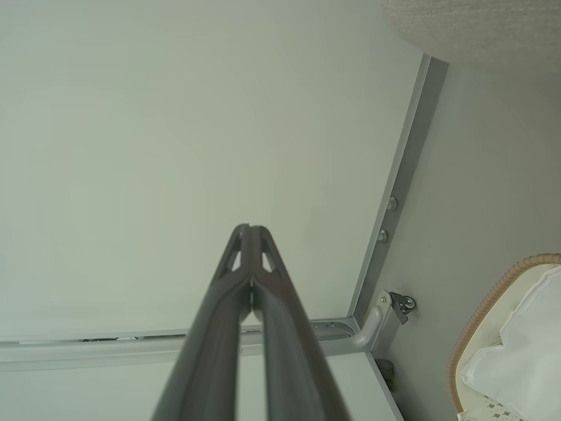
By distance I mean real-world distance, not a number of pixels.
Any idea how far point column 501, row 107 is from point column 202, row 271? Use a full sentence.
Answer:
The straight-line distance between point column 501, row 107 and point column 202, row 271 is 72.2 cm.
Any idea how far point column 255, row 24 is from point column 552, row 119? Use a full sentence.
Answer:
The straight-line distance between point column 255, row 24 and point column 552, row 119 is 49.3 cm.
Any idea how far point column 486, row 217 is from point column 36, row 209? Use a full sentence.
Answer:
The straight-line distance between point column 486, row 217 and point column 36, row 209 is 91.9 cm.
how far away is point column 255, row 24 from the camera in this shot
Use a full sentence.
Answer:
Relative to the camera, point column 255, row 24 sits at a depth of 52.9 cm.
Camera distance of point column 552, row 119? Use a full sentence.
Answer:
The estimated depth of point column 552, row 119 from the camera is 46.5 cm.
